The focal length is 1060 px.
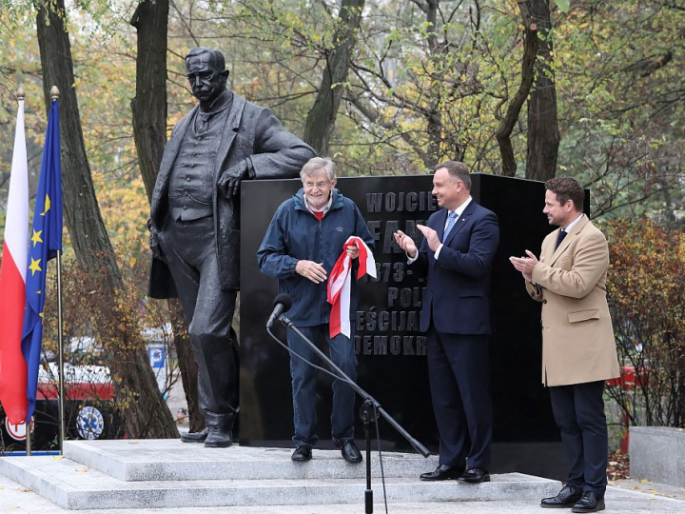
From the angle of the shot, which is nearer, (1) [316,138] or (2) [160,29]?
(2) [160,29]

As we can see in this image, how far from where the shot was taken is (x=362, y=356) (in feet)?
27.9

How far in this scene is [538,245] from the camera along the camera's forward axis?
342 inches

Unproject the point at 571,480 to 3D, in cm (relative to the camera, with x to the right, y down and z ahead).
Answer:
(156, 152, 723)

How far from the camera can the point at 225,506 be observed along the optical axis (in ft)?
23.1

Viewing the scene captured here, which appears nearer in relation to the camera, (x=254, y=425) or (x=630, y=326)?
(x=254, y=425)

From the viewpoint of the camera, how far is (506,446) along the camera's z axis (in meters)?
8.38

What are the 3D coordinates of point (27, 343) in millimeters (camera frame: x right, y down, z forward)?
(-2911, 795, 9789)

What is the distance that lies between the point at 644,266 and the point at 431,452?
4.71 metres

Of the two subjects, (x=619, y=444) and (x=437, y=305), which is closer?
(x=437, y=305)

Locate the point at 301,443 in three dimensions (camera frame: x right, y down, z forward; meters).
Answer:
(-0.30, 1.34, 7.66)

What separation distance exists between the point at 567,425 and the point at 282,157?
3251 mm

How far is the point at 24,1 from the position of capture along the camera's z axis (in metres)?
12.5

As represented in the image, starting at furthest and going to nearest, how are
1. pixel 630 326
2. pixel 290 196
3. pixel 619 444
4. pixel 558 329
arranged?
pixel 619 444 → pixel 630 326 → pixel 290 196 → pixel 558 329

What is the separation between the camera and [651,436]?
1094cm

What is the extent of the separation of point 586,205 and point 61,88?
24.4ft

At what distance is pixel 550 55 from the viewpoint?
569 inches

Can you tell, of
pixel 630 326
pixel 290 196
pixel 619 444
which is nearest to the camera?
pixel 290 196

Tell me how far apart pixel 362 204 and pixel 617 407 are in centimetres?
758

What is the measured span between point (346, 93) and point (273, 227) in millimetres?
13004

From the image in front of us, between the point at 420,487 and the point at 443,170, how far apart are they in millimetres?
2216

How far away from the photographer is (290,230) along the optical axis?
301 inches

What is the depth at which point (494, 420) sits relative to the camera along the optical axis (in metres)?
8.34
